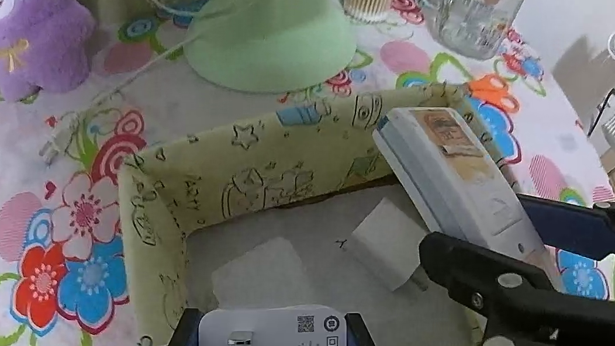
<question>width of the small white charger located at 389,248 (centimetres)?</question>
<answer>4.5 cm</answer>
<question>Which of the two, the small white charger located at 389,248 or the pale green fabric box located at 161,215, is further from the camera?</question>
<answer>The small white charger</answer>
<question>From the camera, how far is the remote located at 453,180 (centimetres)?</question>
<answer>11.2 cm</answer>
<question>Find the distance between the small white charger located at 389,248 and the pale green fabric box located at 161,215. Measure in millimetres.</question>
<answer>135 mm</answer>
